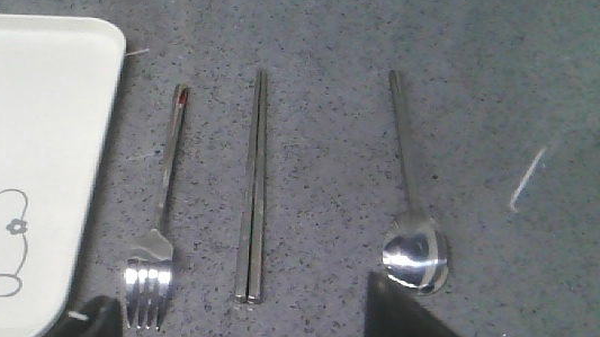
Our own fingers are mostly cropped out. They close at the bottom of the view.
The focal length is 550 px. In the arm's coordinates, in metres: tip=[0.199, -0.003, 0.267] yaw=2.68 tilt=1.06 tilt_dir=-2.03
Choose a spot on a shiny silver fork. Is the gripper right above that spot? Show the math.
Shiny silver fork: at (155, 221)
Where the gripper would land: below the image
Offset right in the image ≈ -0.054 m
Offset up in the image ≈ 0.143 m
Image right, in the arm's axes = (cos(yaw), sin(yaw)) = (cos(2.68), sin(2.68)) = (-0.895, 0.445)
Image up, in the arm's axes = (-sin(yaw), cos(yaw)) = (-0.445, -0.895)
Move = offset right × image right + offset up × image up = -0.054 × (-0.895, 0.445) + 0.143 × (-0.445, -0.895) = (-0.015, -0.152) m
New position = tip + move = (0.199, -0.003) + (-0.015, -0.152) = (0.184, -0.155) m
Distance to move = √((-0.015)² + (-0.152)²) = 0.153 m
Lined up (within 0.02 m)? 0.153 ≥ 0.02, so no
